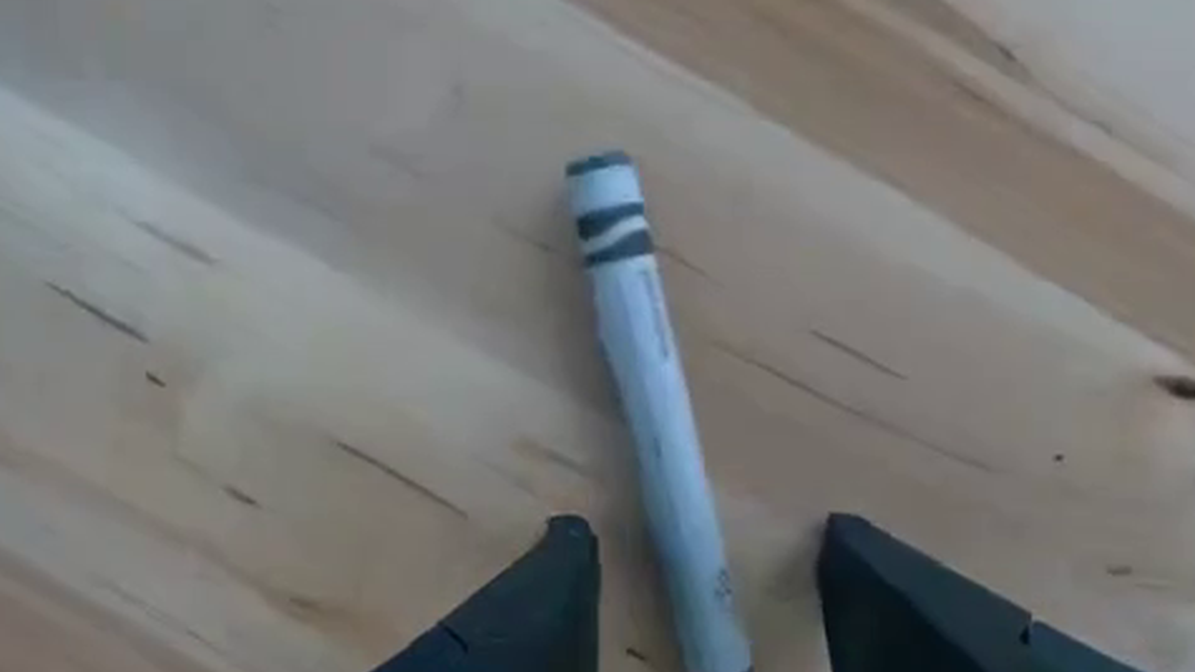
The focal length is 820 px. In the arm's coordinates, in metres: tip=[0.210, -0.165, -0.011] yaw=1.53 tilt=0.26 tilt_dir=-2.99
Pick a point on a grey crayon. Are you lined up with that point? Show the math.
Grey crayon: at (670, 504)
Going straight down, the gripper lands at: (722, 550)
Error right in the image ≈ -0.007 m
Error up in the image ≈ 0.007 m
Image right, in the arm's axes = (cos(yaw), sin(yaw)) = (cos(1.53), sin(1.53)) = (0.041, 0.999)
Image up, in the arm's axes = (-sin(yaw), cos(yaw)) = (-0.999, 0.041)
Move = error right × image right + error up × image up = -0.007 × (0.041, 0.999) + 0.007 × (-0.999, 0.041) = (-0.007, -0.007) m
New position = tip + move = (0.210, -0.165) + (-0.007, -0.007) = (0.203, -0.172) m
Length of the move = √((-0.007)² + (-0.007)²) = 0.010 m
Lined up (within 0.02 m)? 0.010 < 0.02, so yes
